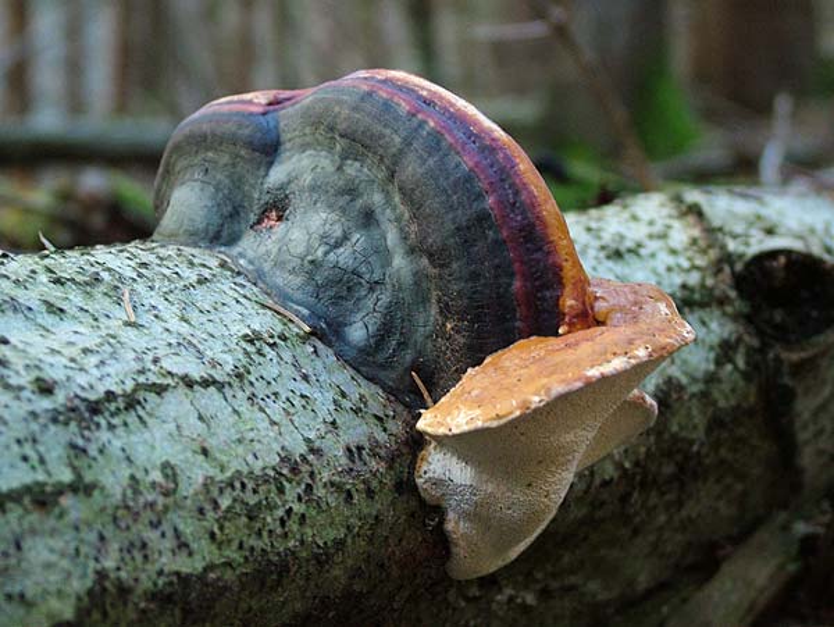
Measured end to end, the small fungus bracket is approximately 0.10 m.
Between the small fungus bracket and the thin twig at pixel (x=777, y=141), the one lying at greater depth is the thin twig.
